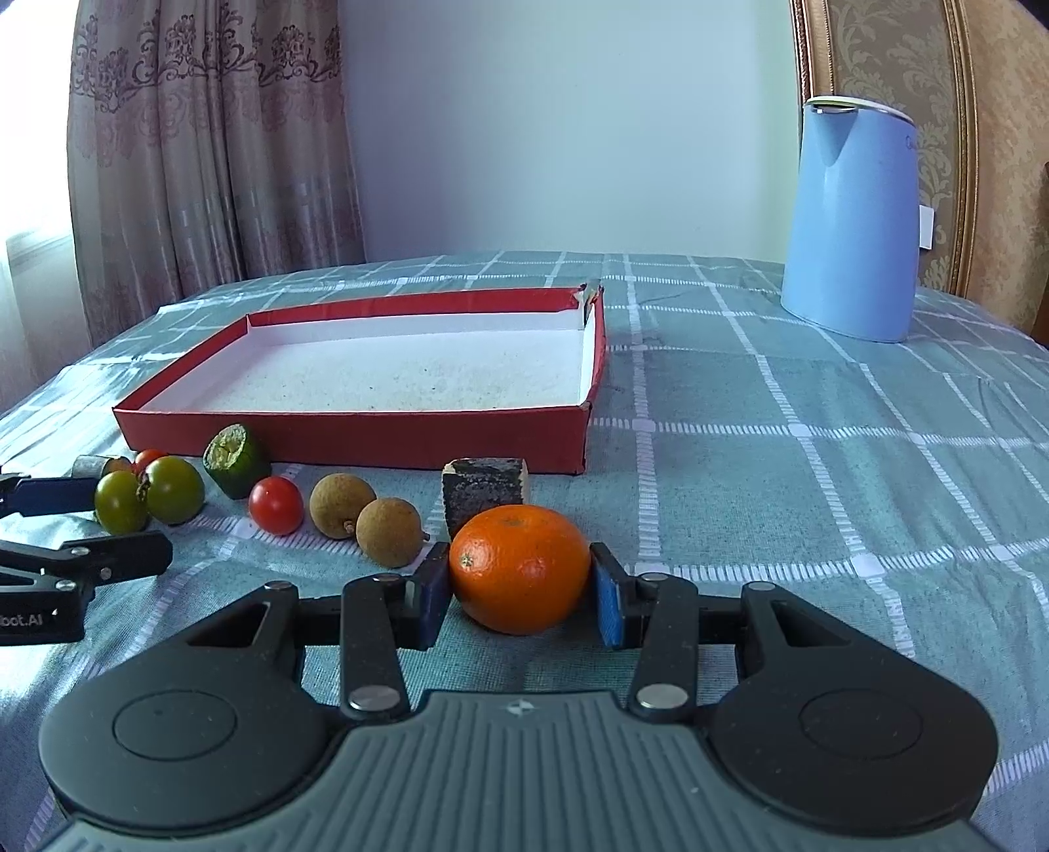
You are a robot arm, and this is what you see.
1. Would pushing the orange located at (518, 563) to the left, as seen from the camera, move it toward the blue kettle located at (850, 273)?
no
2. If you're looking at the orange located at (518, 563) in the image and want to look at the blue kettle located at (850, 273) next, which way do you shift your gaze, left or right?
right
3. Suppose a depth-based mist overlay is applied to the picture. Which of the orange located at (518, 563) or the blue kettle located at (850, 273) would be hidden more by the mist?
the blue kettle
